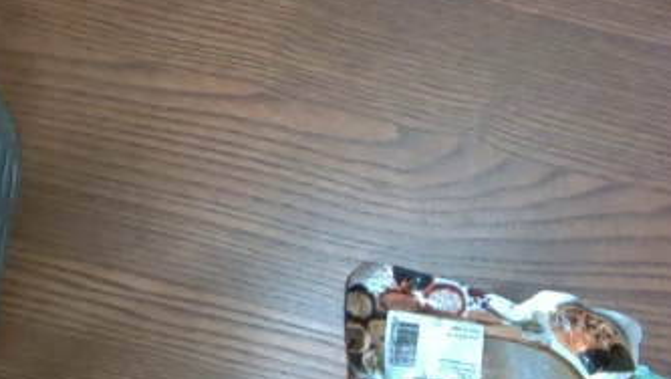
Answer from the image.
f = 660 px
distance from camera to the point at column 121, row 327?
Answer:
35.4 cm
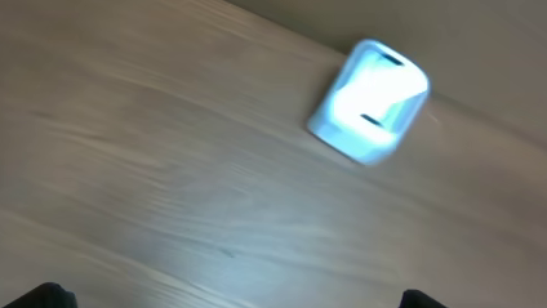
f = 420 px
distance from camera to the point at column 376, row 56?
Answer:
53.2 cm
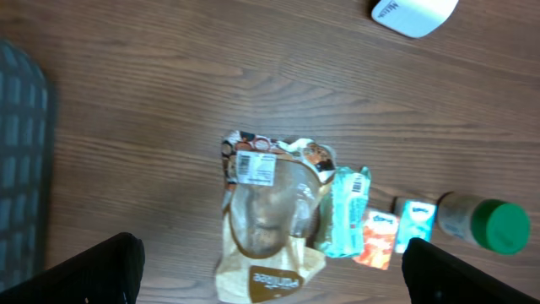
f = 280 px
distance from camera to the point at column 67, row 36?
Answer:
32.8 cm
